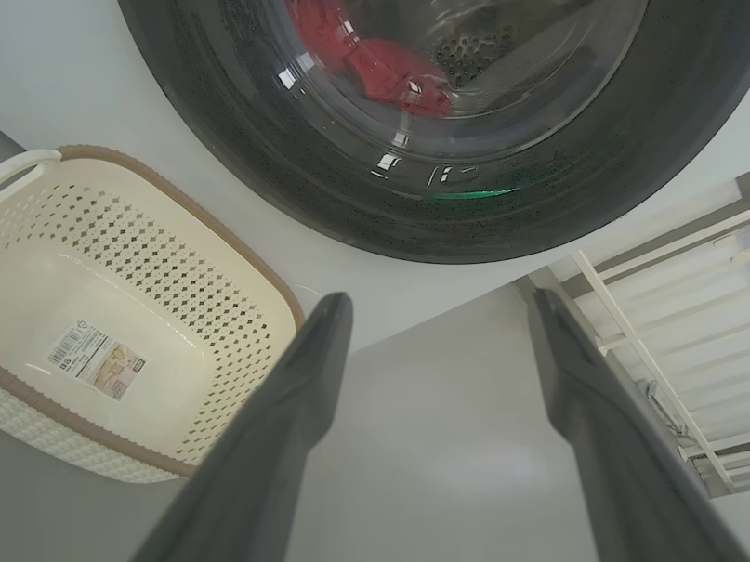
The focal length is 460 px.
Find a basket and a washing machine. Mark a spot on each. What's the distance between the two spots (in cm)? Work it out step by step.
Basket: pixel (107, 320), depth ~ 46.7 cm
Washing machine: pixel (425, 84), depth ~ 47.1 cm
Gap in the image plane ~ 41.2 cm
Depth gap = 47.1 - 46.7 = 0.4 cm
Distance = sqrt(gap in the image plane**2 + depth gap**2) = sqrt(41.2**2 + 0.4**2) = 41.2 cm
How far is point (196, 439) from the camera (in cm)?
44.9
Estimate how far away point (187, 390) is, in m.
0.499
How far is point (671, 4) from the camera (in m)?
0.328
